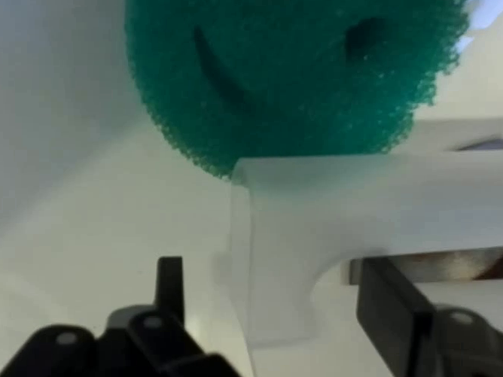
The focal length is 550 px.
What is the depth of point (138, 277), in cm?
23.3
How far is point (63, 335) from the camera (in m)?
0.115
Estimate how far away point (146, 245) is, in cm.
22.6
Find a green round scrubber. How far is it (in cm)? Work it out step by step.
Position in the image: (294, 38)
Opposite edges: (129, 60), (455, 60)
Apparent size = 455 - 129 = 326 px
Physical size ≈ 9.4 cm
Distance from the camera = focal length · physical size / apparent size = 550 · 9.4 / 326 = 15.9 cm
